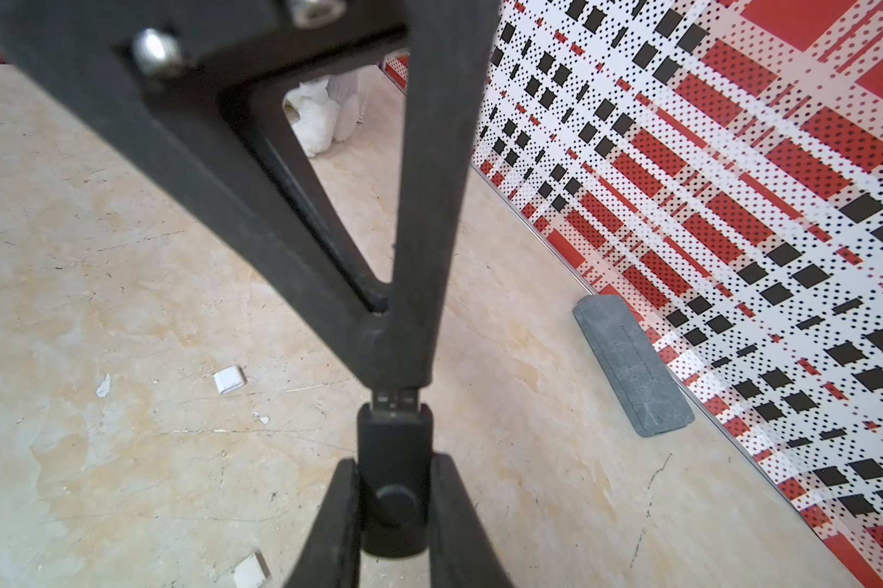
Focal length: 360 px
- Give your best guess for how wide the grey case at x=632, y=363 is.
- 69 millimetres
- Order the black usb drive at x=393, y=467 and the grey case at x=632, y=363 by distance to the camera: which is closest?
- The black usb drive
